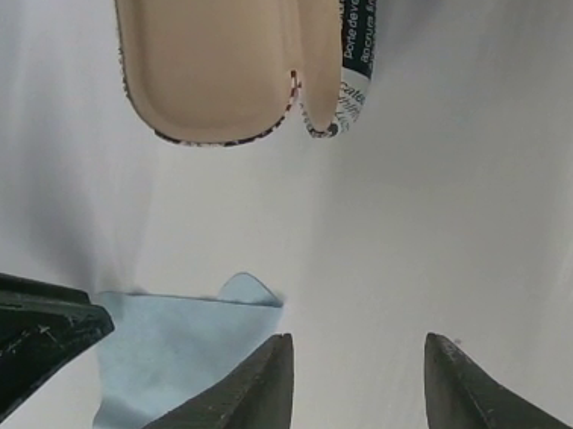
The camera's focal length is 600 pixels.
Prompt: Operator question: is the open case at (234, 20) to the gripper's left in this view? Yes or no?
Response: Yes

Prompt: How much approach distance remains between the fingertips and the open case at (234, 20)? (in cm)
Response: Roughly 13.7 centimetres

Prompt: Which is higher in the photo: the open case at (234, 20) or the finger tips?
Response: The open case at (234, 20)

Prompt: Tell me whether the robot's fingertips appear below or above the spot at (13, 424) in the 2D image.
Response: Above

